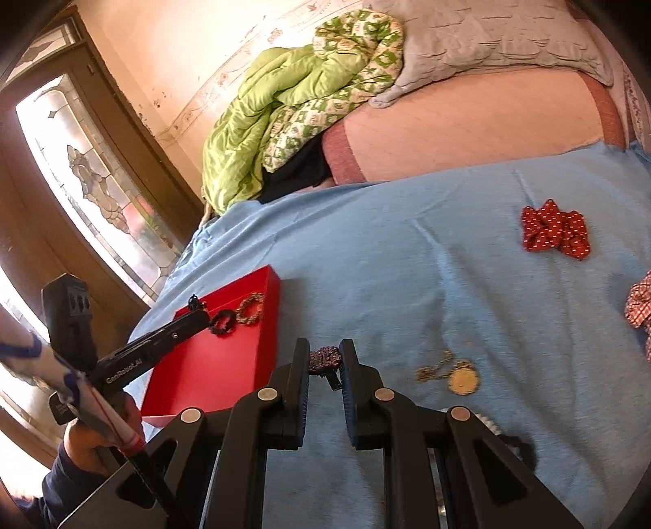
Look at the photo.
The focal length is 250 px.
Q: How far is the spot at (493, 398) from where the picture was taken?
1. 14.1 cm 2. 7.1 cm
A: 1
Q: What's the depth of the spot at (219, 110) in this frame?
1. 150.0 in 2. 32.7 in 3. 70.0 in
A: 2
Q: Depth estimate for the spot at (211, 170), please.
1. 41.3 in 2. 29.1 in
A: 2
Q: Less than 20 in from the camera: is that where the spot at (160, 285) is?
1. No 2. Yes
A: 1
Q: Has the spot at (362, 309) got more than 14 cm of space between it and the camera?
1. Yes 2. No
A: 1
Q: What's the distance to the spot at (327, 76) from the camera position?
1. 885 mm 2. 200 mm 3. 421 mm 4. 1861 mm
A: 3
